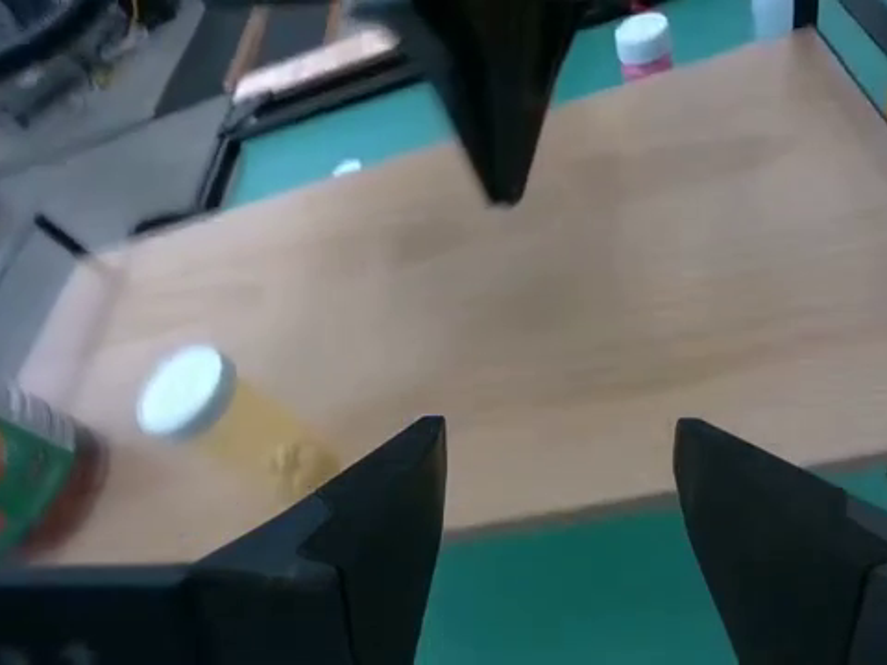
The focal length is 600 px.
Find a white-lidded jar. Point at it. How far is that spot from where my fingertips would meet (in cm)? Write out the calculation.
Where the fingertips would meet: at (563, 442), depth ≈ 11.0 cm
White-lidded jar: at (643, 30), depth ≈ 43.0 cm
Forward = object depth − fingertip depth = 43.0 − 11.0 = 32.0 cm
Right of the fingertips ≈ 8.8 cm
Down from the fingertips ≈ -24.2 cm
Straight-line distance = √(forward² + right² + down²) = √(32.0² + 8.8² + (-24.2)²) = 41.1 cm
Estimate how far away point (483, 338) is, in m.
0.215
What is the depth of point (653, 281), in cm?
20.6
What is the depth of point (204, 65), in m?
3.050
